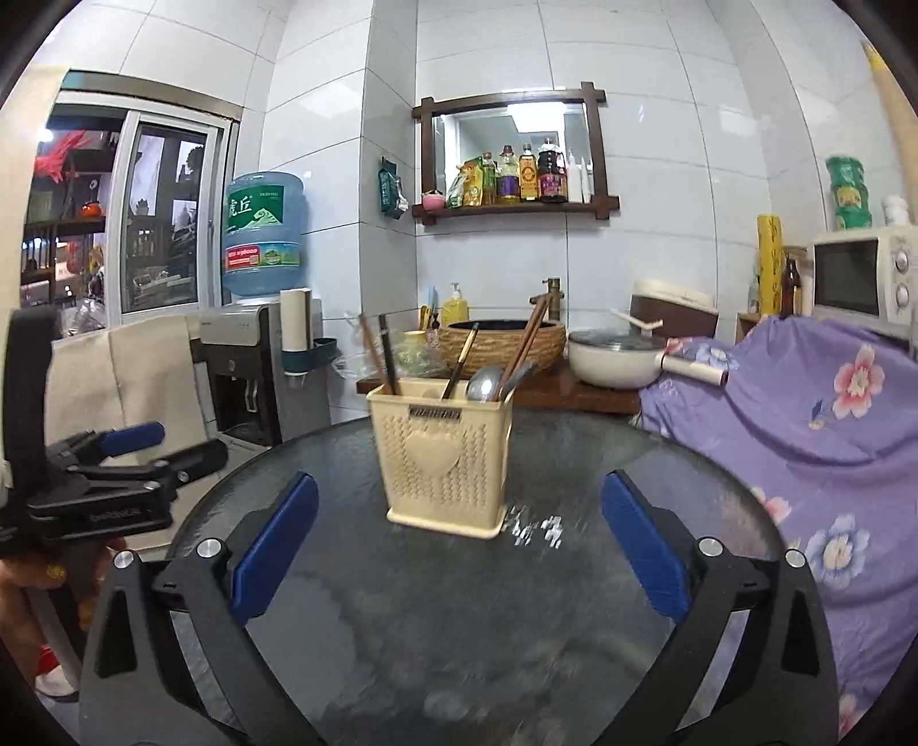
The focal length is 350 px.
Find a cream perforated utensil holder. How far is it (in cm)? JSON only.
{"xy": [441, 451], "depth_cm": 34.1}
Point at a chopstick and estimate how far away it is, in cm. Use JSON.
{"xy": [470, 340], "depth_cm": 38.9}
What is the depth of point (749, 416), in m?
0.576
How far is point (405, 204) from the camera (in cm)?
109.7
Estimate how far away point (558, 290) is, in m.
1.161
